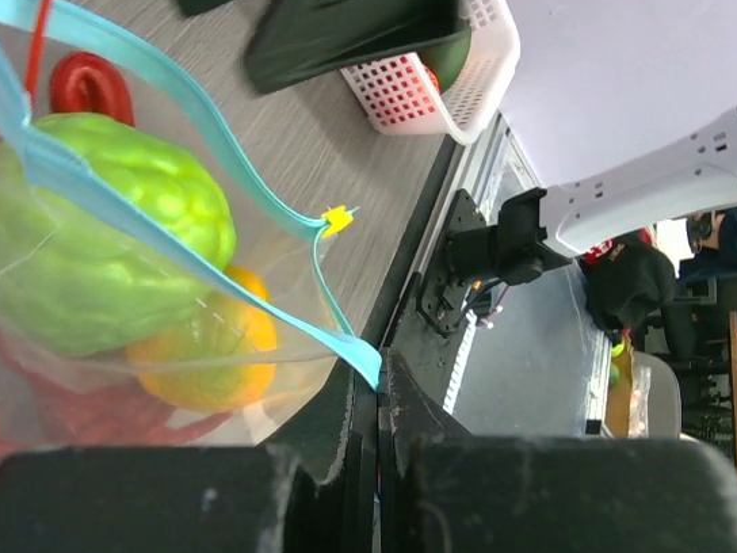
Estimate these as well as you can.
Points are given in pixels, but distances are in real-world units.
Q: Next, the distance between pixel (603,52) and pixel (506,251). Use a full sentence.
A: Pixel (506,251) lies at a distance from pixel (603,52) of about 0.350 m.
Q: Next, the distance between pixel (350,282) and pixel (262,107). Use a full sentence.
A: Pixel (262,107) lies at a distance from pixel (350,282) of about 0.177 m.
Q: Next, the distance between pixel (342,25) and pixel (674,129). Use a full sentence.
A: Pixel (674,129) lies at a distance from pixel (342,25) of about 0.737 m.
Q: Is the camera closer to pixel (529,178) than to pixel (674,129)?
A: no
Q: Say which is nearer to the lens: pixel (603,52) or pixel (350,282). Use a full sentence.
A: Checking pixel (603,52) against pixel (350,282), the one with less depth is pixel (350,282).
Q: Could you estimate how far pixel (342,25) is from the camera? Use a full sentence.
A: From where the picture was taken, pixel (342,25) is about 0.178 m away.
